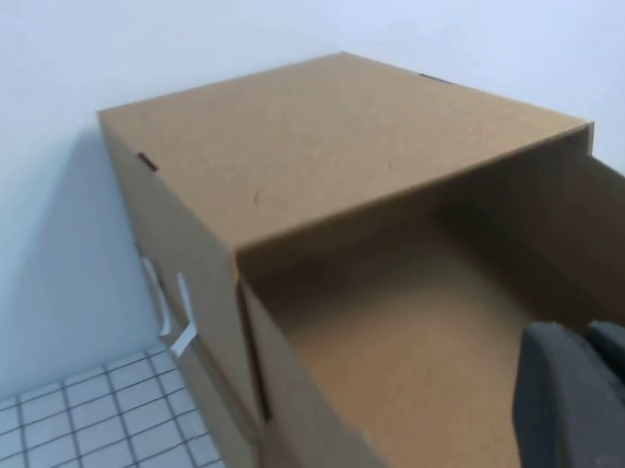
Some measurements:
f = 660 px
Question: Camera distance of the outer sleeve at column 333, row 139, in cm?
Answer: The camera is 42.5 cm from the outer sleeve at column 333, row 139.

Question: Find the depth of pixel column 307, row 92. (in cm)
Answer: Approximately 51.4 cm.

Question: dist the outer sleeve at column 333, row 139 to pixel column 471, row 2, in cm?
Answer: My estimate is 31.3 cm.

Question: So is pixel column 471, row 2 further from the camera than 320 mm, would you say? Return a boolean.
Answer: true

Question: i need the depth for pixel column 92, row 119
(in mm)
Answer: Maybe 539 mm.

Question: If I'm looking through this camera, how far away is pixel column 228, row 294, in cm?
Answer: 35.1 cm from the camera.

